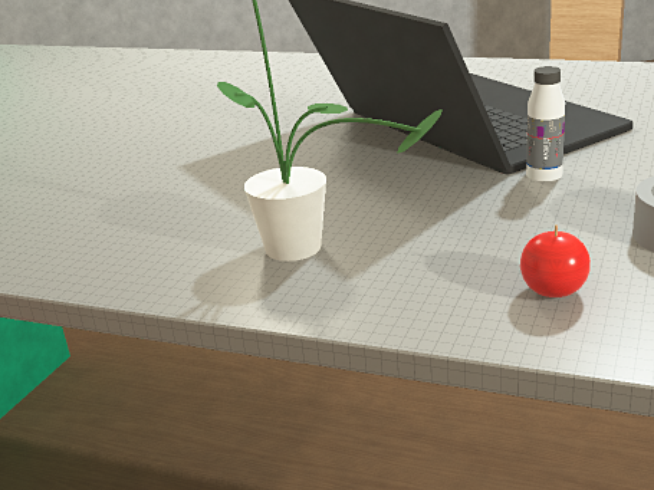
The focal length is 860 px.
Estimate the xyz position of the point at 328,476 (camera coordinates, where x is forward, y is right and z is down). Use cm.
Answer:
(179.7, 0.3, 48.5)

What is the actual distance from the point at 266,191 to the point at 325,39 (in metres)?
0.393

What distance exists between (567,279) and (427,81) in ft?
1.214

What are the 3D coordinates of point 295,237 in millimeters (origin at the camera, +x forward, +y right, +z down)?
(871, -32, -7)

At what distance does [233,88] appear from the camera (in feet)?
2.730

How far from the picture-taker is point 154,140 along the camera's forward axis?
1.262 metres

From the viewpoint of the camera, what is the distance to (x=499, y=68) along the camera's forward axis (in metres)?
1.443

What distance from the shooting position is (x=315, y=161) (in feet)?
3.712

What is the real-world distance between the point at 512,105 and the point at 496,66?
0.809 ft

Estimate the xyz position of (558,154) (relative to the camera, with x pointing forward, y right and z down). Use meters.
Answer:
(0.998, 0.271, -0.106)

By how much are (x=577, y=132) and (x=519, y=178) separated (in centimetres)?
14.5

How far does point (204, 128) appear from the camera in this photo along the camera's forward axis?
1289 mm

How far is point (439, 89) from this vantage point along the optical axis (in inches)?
40.00

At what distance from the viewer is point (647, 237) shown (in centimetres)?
83.5

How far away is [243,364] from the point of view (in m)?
2.200

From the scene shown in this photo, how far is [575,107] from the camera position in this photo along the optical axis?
1.200 m
